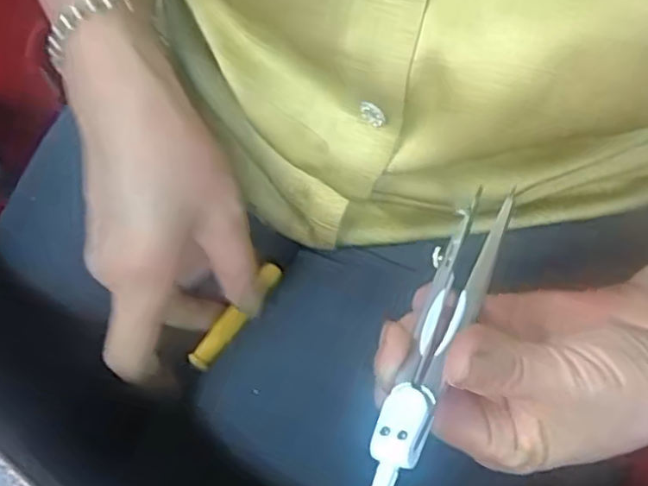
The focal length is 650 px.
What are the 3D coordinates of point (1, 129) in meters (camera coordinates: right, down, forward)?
(-0.325, -0.114, 0.673)

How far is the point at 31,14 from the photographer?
2.087 feet

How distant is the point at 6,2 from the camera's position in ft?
2.003

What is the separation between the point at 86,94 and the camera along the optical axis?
0.968ft

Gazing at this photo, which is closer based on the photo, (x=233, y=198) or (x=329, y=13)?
(x=329, y=13)

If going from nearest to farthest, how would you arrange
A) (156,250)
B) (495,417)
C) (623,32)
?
(623,32), (495,417), (156,250)

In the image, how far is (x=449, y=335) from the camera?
0.218 meters

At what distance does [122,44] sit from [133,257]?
0.092m

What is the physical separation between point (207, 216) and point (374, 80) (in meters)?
0.096

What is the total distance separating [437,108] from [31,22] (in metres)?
0.532

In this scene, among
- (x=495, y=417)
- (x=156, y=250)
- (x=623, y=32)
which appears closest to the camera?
(x=623, y=32)

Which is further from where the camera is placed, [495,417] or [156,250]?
[156,250]

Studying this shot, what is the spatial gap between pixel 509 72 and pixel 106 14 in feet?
0.566

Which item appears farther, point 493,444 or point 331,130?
point 331,130

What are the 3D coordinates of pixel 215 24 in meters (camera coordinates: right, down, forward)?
(-0.048, -0.097, 0.292)

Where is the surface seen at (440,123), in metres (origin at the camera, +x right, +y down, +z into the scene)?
(0.046, -0.046, 0.253)

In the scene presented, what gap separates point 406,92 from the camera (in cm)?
25.2

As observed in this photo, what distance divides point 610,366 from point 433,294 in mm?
66

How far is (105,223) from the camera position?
0.940 ft

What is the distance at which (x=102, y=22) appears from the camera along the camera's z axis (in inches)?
11.20

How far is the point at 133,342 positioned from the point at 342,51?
15.2 centimetres

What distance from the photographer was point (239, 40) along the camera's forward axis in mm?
290

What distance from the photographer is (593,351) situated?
22.3 centimetres
